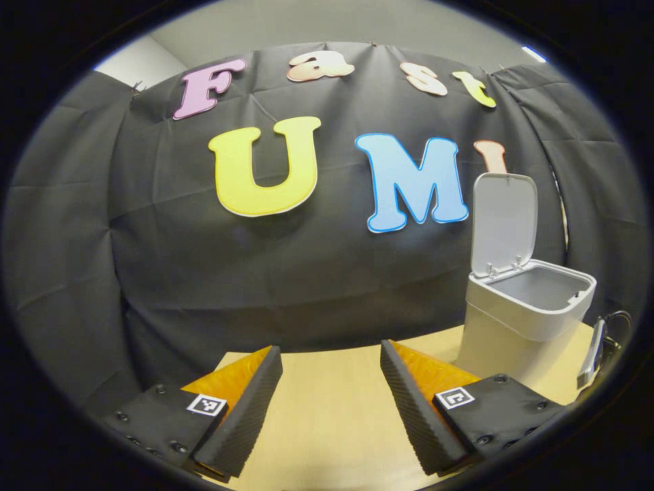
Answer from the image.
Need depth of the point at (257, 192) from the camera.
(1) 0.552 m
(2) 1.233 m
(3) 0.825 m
(1)
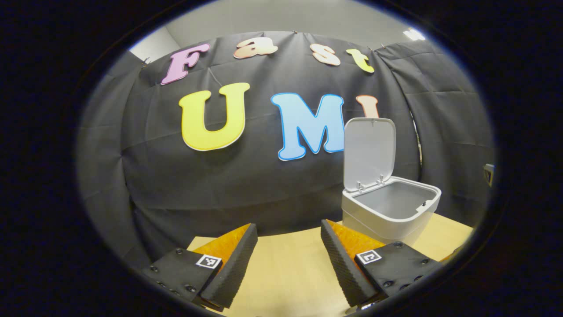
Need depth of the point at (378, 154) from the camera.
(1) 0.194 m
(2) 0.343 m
(2)
